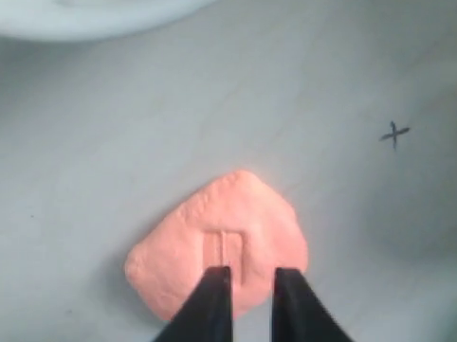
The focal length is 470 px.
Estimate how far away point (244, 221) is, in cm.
15.3
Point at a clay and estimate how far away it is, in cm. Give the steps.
Position in the image: (236, 223)
Endpoints: (149, 307), (287, 204)
Span in the image = √((287 − 149)² + (307 − 204)²) = 172 px
Actual span ≈ 6.0 cm
Distance = focal length × actual span ÷ span in the image = 470 × 6.0 ÷ 172 = 16.4 cm
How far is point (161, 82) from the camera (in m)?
0.155
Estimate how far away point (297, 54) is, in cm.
15.3
